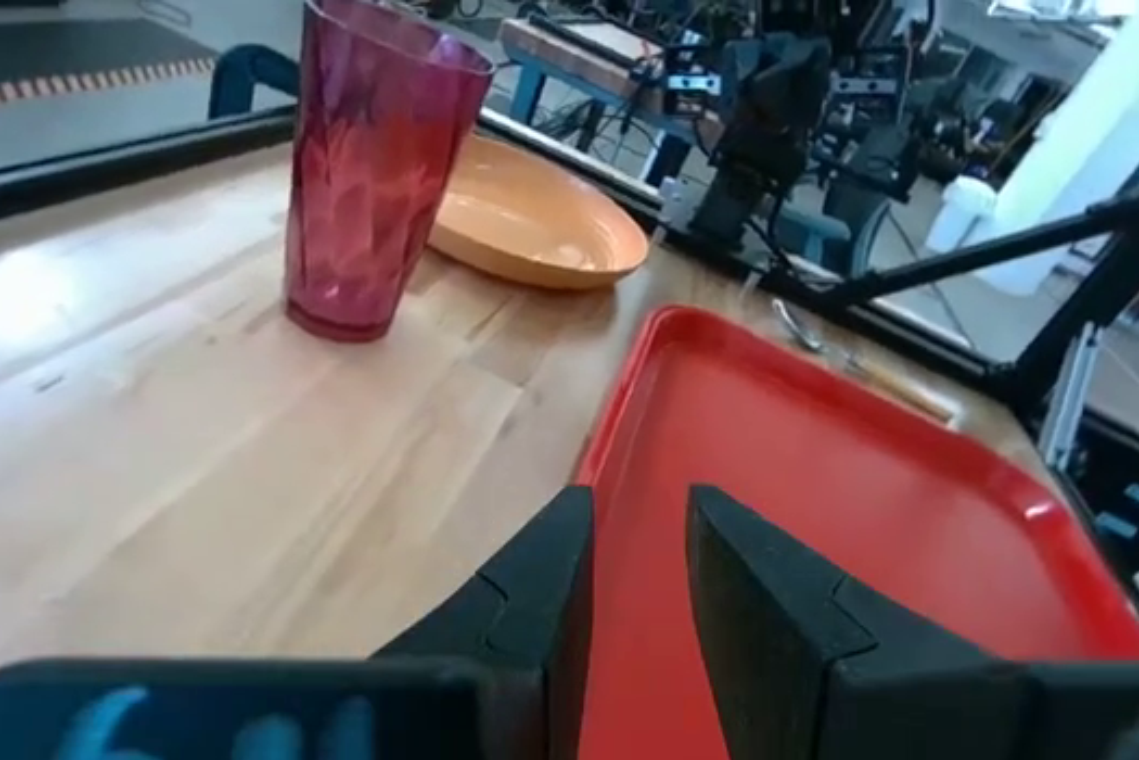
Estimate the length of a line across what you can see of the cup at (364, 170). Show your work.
Physical span: about 7.4 cm
Opposite edges: (294, 165), (447, 178)
Span in pixels = sqrt((447 - 294)^2 + (178 - 165)^2) = 154 px
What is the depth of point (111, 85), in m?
2.448
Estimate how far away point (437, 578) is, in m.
0.286
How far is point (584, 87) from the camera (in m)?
1.703
